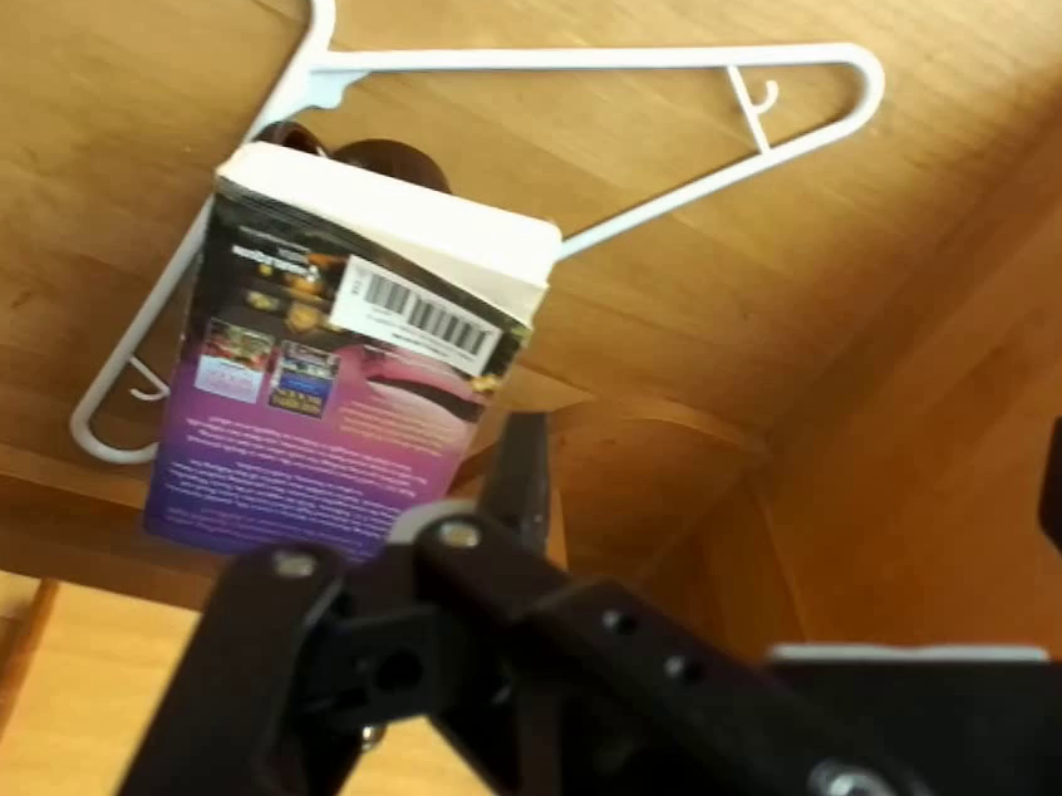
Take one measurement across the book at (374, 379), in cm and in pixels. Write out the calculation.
Physical size ≈ 10.0 cm
Edge pixels: (185, 330), (483, 408)
Apparent size = √((483 - 185)² + (408 - 330)²) = 308 px
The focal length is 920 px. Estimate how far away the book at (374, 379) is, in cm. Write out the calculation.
Depth = focal length · physical size / apparent size = 920 · 10.0 / 308 = 29.9 cm
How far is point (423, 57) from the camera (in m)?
0.37
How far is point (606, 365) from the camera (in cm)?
48.1
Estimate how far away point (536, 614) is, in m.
0.09
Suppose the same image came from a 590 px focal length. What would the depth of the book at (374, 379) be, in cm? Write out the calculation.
Depth = focal length · physical size / apparent size = 590 · 10.0 / 308 = 19.2 cm
